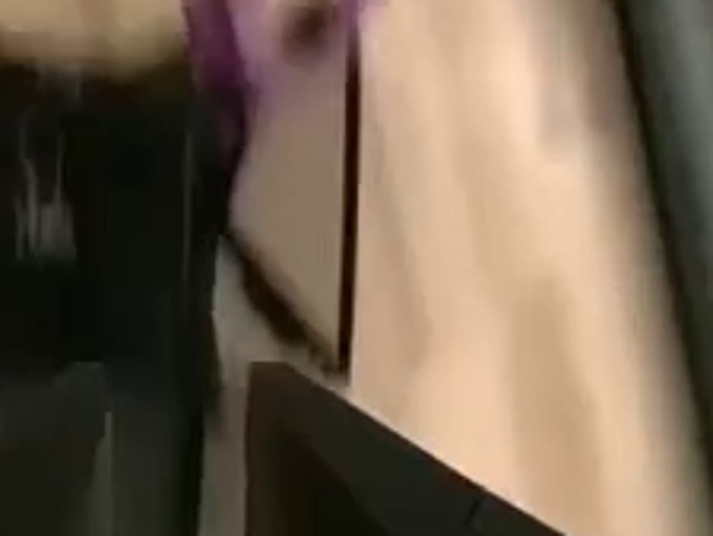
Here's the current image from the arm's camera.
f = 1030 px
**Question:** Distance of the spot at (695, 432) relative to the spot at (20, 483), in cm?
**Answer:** 48.1cm

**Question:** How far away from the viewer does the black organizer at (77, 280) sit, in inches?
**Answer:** 13.5in

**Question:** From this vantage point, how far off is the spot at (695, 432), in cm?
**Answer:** 51.9cm

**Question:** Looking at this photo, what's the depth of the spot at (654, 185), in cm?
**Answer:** 50.9cm

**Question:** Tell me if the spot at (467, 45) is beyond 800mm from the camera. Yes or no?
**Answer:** no

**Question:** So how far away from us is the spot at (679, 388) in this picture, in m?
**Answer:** 0.515m

